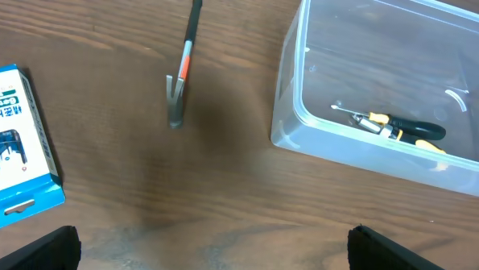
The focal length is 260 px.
(1) Direction in the image for moving the screwdriver at (426, 130) to the container at (381, 56)? Answer up or down.
Solution: Up
(2) Sideways direction to move the gripper toward the screwdriver at (426, 130)?
Solution: Right
(3) right or left: to end up in the horizontal centre of the frame, which way does the container at (381, 56) move?
Solution: Left
